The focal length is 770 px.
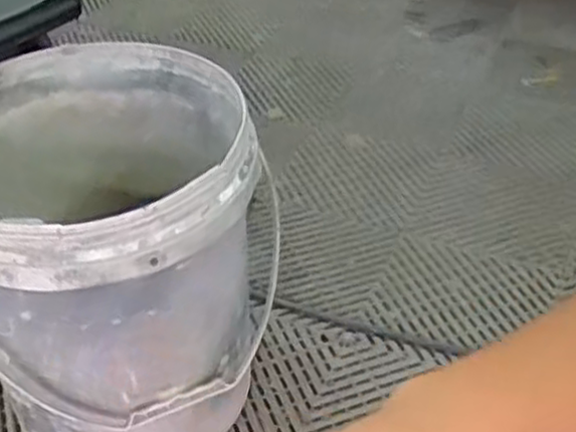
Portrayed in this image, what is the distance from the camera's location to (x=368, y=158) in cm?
116.7

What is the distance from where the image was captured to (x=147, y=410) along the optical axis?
0.65 meters

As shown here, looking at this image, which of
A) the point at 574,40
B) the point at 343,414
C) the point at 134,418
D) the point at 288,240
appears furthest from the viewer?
the point at 574,40

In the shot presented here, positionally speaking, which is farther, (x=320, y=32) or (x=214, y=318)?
(x=320, y=32)

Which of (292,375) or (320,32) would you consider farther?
(320,32)

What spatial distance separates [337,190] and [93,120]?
410 millimetres

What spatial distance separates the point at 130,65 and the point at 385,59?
0.74 meters

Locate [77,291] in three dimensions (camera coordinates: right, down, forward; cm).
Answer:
(-15.1, 5.5, 55.0)

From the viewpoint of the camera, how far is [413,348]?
33.47 inches

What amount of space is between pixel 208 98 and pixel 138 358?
0.25 metres

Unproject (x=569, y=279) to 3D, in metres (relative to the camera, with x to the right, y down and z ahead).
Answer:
(0.331, 0.075, 0.926)

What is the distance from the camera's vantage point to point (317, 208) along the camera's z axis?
1053mm

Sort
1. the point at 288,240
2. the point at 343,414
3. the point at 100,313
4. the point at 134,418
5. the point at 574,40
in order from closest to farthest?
the point at 100,313, the point at 134,418, the point at 343,414, the point at 288,240, the point at 574,40

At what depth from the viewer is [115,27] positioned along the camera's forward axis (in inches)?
63.22

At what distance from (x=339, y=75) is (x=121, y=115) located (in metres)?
0.67

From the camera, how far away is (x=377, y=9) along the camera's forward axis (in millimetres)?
1552

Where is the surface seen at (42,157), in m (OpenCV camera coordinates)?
(-0.254, -0.061, 0.792)

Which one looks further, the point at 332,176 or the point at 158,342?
the point at 332,176

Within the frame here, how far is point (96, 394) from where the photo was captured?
2.067 ft

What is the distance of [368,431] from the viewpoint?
0.882 ft

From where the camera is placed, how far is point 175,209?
21.35 inches

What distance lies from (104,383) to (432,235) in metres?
0.52

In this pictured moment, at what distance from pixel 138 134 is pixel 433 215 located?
43.1cm
